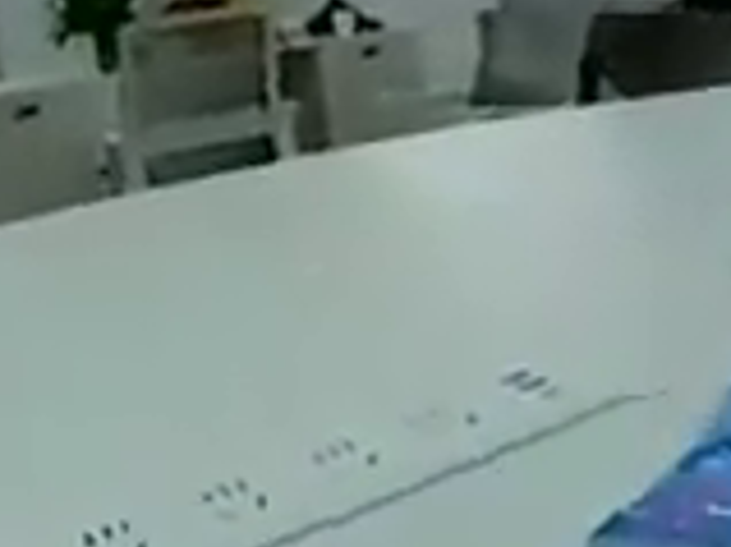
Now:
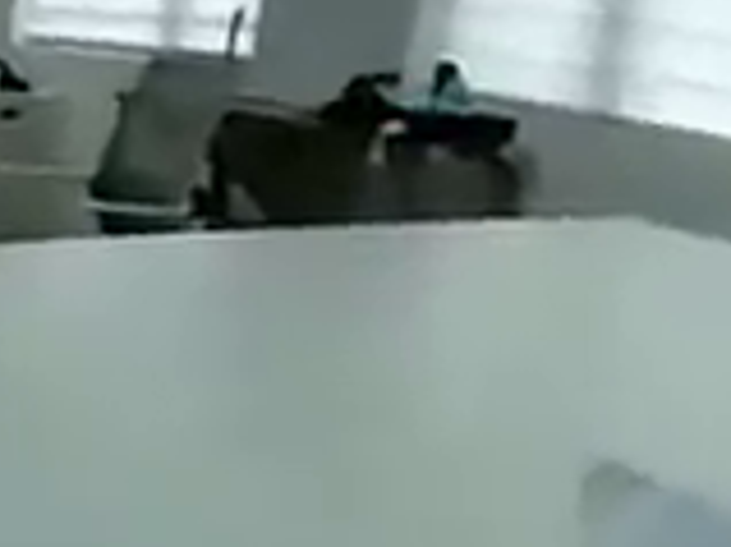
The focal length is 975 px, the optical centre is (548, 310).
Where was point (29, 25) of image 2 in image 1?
out of view
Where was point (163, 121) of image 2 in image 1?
[530, 32]
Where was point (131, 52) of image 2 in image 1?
out of view
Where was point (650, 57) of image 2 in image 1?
out of view
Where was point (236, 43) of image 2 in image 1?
out of view
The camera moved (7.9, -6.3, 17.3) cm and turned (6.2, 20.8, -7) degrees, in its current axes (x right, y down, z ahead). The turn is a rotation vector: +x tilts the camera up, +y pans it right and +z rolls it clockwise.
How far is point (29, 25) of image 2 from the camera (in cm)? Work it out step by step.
Same point in image 1: out of view, so can't triangulate
Depth by eye ≈ 376.5 cm
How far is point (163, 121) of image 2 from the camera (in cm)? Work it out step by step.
Same point in image 1: (530, 32)
Lens distortion: too large to triangulate
Depth by eye ≈ 233.6 cm
